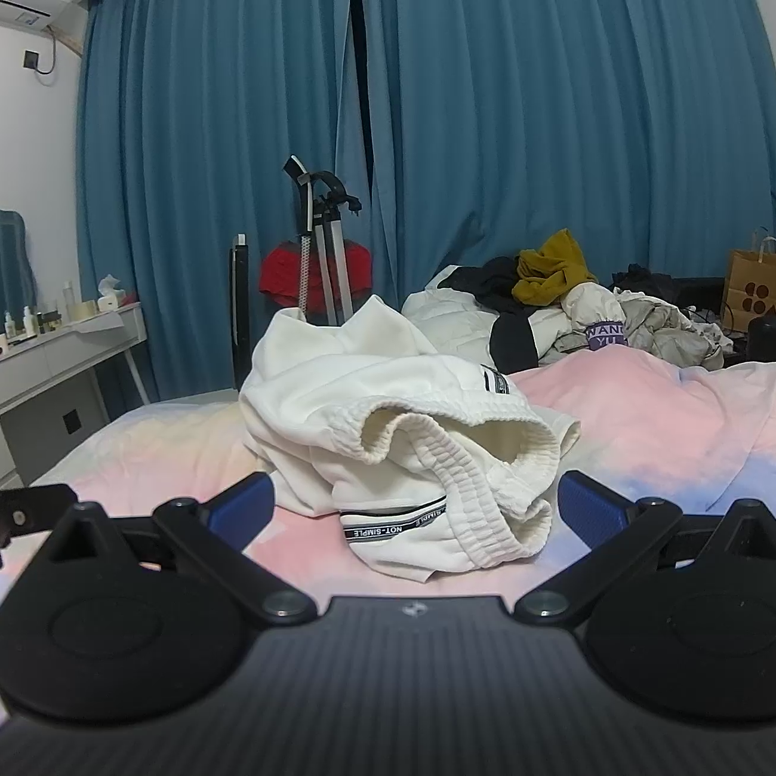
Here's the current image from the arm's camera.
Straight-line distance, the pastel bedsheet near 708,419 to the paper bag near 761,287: 1.233 meters.
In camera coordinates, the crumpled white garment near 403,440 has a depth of 0.383 meters.
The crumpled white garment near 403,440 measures 0.201 meters across.
